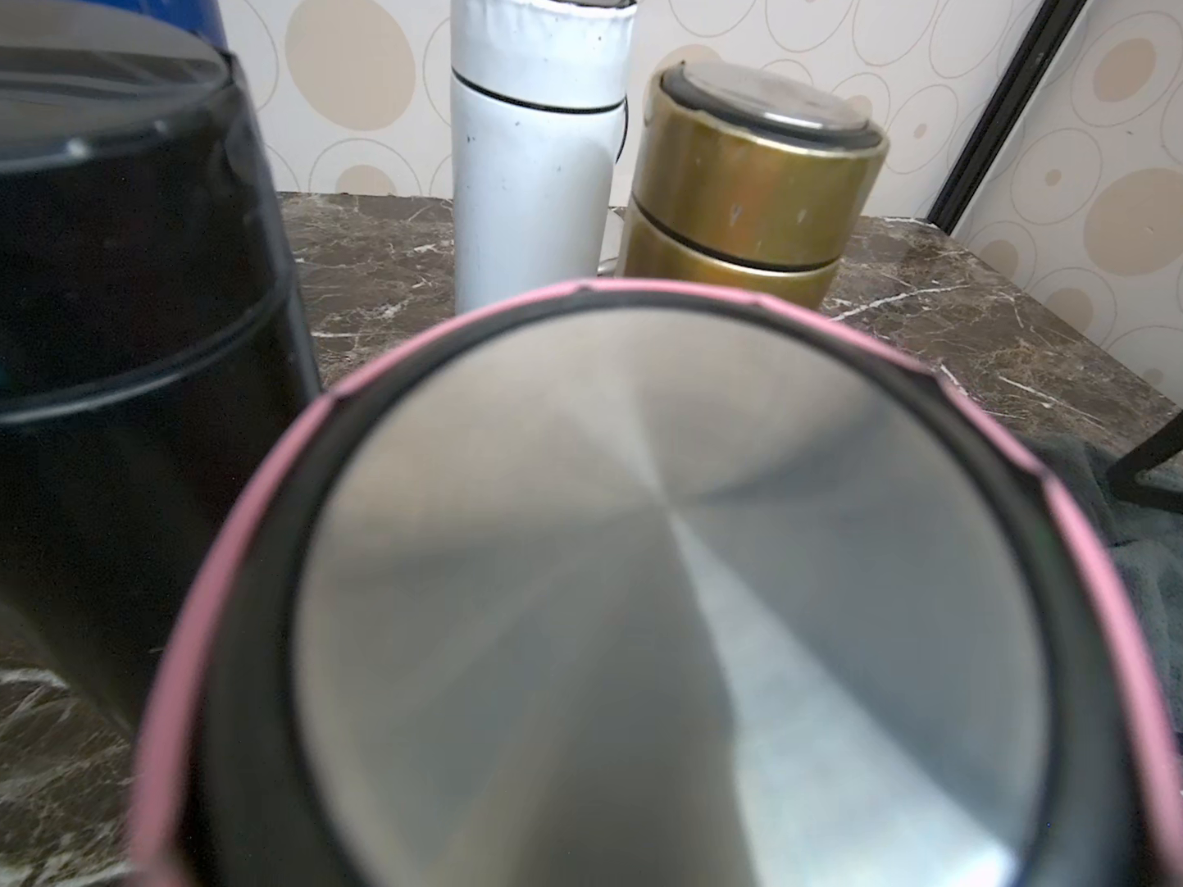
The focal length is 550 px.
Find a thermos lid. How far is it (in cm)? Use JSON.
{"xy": [543, 24], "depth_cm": 16.8}
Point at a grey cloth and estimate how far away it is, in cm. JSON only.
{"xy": [1172, 581], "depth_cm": 32.9}
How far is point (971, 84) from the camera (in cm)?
69.0
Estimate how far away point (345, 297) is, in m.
0.408
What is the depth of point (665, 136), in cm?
13.4
